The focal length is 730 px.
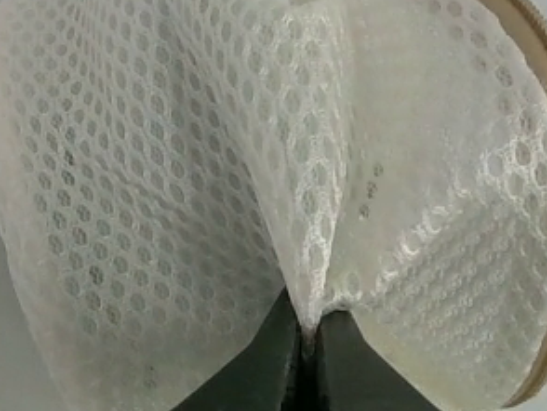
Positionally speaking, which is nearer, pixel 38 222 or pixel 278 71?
pixel 278 71

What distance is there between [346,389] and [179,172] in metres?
0.064

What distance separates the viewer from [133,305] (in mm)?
144

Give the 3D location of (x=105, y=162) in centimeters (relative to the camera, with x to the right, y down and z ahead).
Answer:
(-3.3, -0.8, 14.5)

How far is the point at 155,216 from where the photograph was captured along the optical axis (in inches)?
5.62

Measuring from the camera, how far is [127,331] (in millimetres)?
145

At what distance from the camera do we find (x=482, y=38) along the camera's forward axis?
13.0 centimetres

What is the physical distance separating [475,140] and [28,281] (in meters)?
0.090

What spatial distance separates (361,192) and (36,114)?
0.224 feet

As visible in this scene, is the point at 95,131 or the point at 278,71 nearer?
the point at 278,71

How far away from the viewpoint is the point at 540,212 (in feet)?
0.423

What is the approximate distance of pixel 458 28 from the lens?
0.435ft

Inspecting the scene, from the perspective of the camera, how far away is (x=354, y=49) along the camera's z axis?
13.8 cm

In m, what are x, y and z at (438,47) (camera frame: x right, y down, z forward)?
(0.031, -0.029, 0.134)

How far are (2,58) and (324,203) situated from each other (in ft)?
0.262

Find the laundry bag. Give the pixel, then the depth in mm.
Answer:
(173, 170), 141 mm

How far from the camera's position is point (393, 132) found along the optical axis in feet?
0.432
